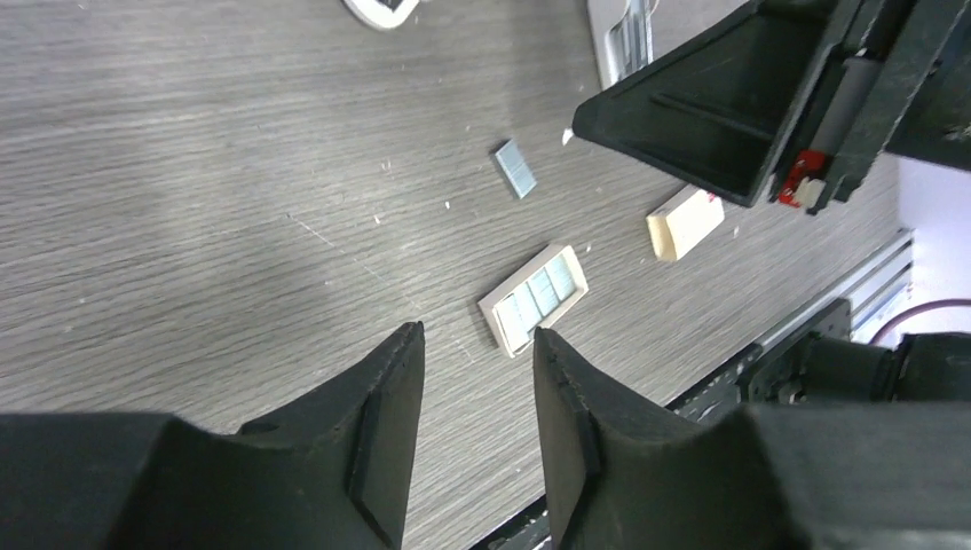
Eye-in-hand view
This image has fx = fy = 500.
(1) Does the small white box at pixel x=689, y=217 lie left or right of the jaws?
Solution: right
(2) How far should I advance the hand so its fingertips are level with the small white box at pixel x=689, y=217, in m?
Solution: 0.145 m
